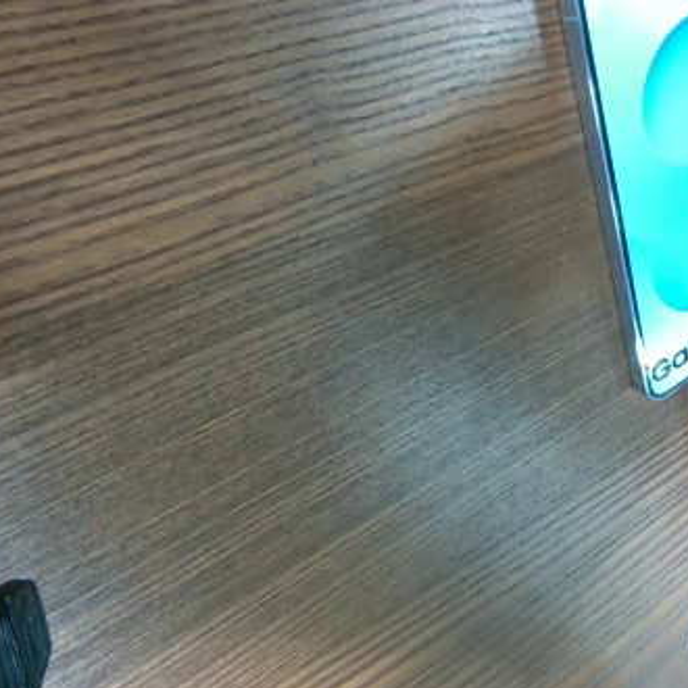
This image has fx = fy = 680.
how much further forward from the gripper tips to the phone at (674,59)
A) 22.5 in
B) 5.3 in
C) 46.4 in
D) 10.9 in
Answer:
B
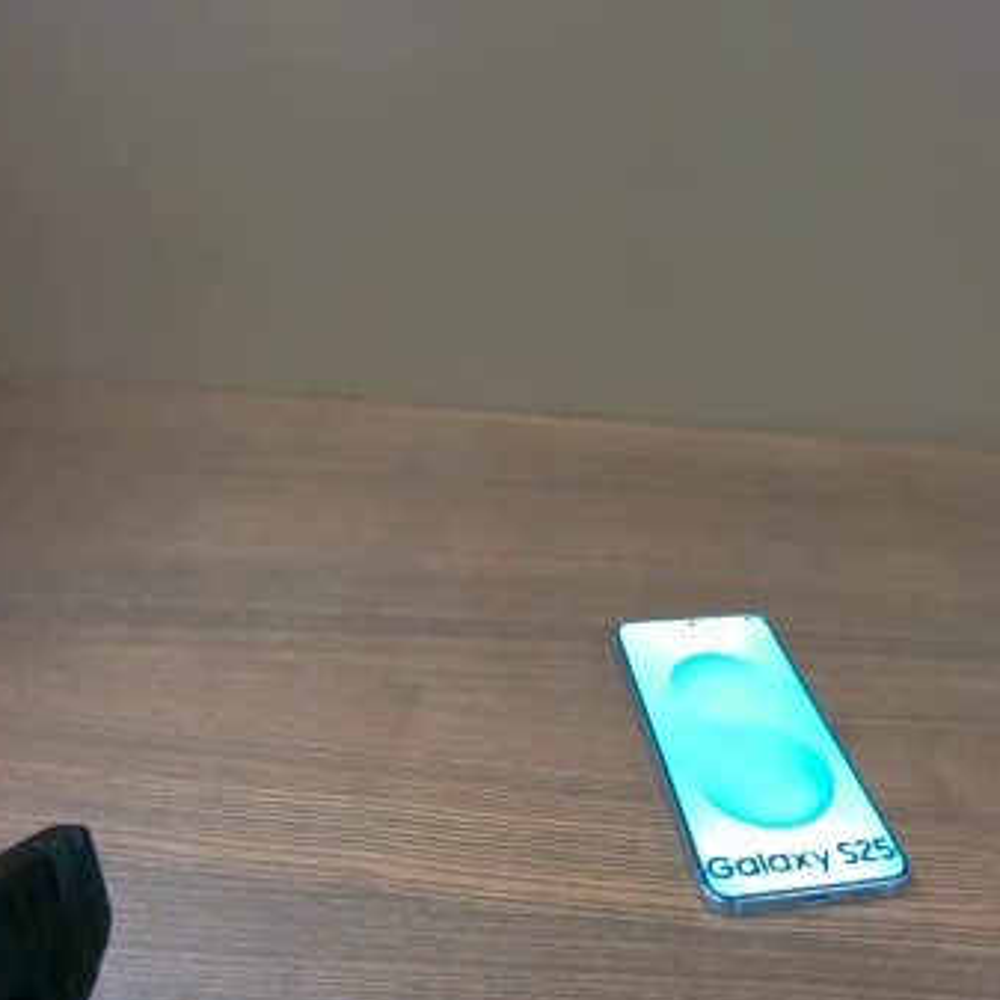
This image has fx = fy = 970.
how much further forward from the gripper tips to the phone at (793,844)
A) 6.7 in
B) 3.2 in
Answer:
A
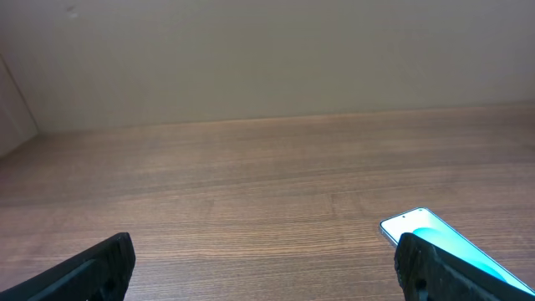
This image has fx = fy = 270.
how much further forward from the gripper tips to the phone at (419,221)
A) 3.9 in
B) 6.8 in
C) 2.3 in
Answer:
B
